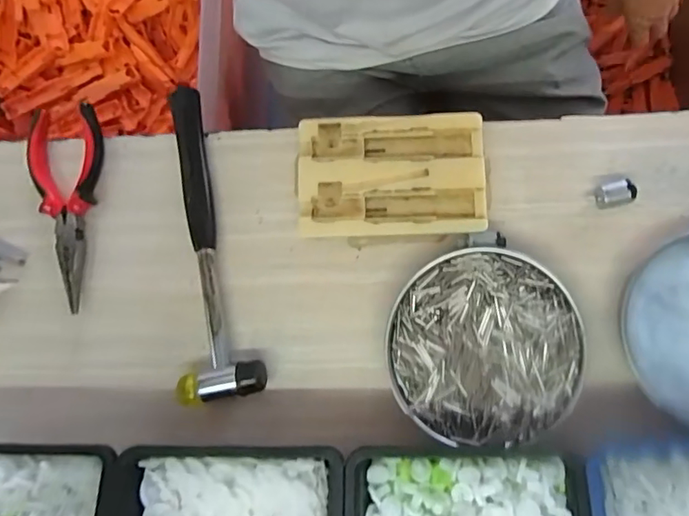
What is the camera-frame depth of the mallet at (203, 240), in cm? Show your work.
Edges: (197, 89), (205, 402)
Real span across the line of sight ≈ 23.9 cm
Apparent span = sqrt((205 - 197)^2 + (402 - 89)^2) = 313 px
Focal length ≈ 520 px
Depth = focal length * real span / apparent span = 520 * 23.9 / 313 = 39.7 cm
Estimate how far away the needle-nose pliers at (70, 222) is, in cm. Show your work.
Edges: (79, 105), (79, 308)
Real span across the line of sight ≈ 15.8 cm
Apparent span = 308 - 105 = 203 px
Depth = focal length * real span / apparent span = 520 * 15.8 / 203 = 40.5 cm
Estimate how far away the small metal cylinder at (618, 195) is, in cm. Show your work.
Edges: (593, 197), (636, 187)
Real span across the line of sight ≈ 3.3 cm
Apparent span = sqrt((636 - 593)^2 + (197 - 187)^2) = 44 px
Depth = focal length * real span / apparent span = 520 * 3.3 / 44 = 39.0 cm
